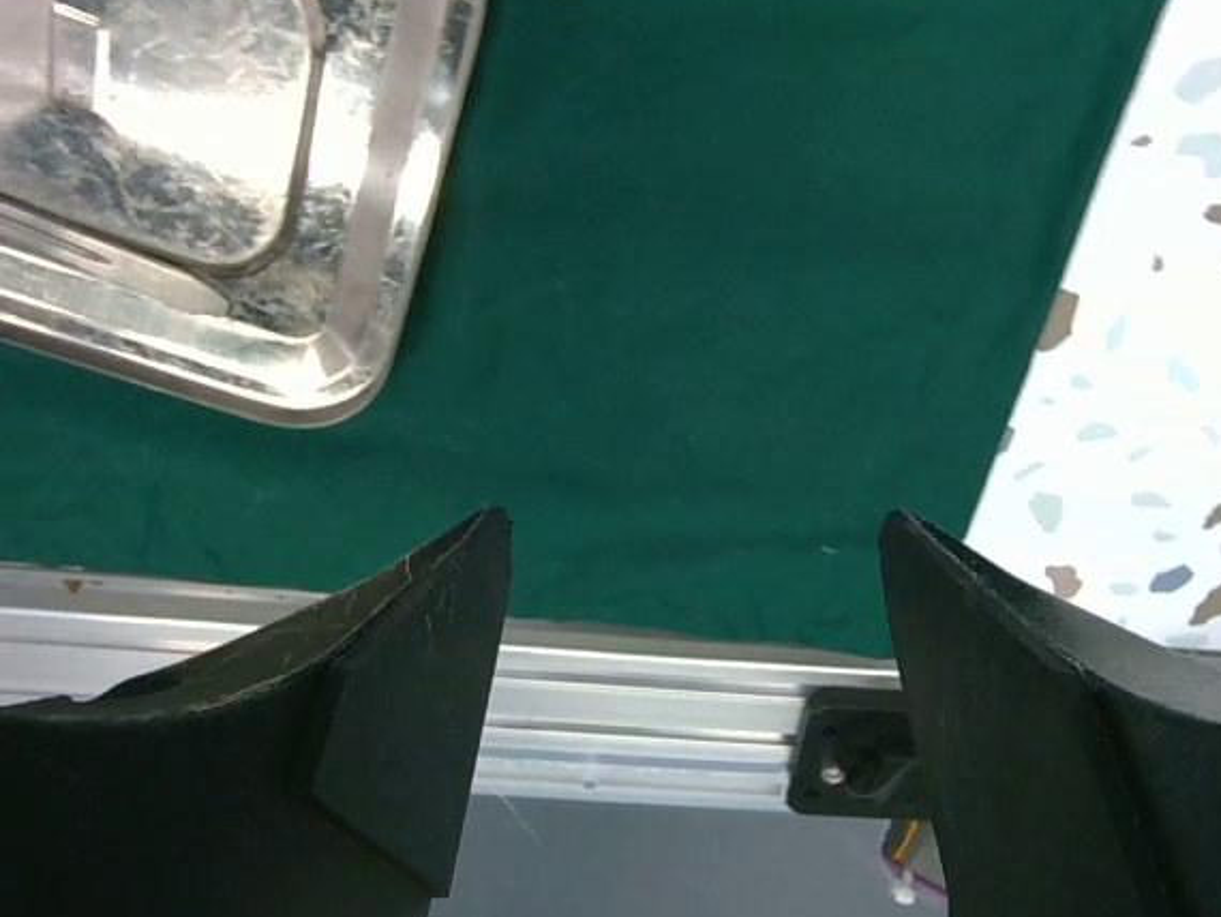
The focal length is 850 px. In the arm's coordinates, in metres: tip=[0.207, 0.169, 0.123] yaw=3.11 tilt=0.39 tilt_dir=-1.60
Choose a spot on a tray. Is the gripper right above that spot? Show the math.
Tray: pixel (236, 76)
Spot straight below the gripper: (698, 311)
Gap right in the image: about -0.117 m
Gap up in the image: about 0.066 m
Image right, in the arm's axes = (cos(yaw), sin(yaw)) = (cos(3.11), sin(3.11)) = (-1.000, 0.032)
Image up, in the arm's axes = (-sin(yaw), cos(yaw)) = (-0.032, -1.000)
Move = gap right * image right + gap up * image up = -0.117 * (-1.000, 0.032) + 0.066 * (-0.032, -1.000) = (0.115, -0.070) m
Goal = tip + move = (0.207, 0.169) + (0.115, -0.070) = (0.322, 0.099) m
Length of the move = sqrt(0.115^2 + (-0.070)^2) = 0.135 m
Lined up (within 0.02 m)? 0.135 >= 0.02, so no
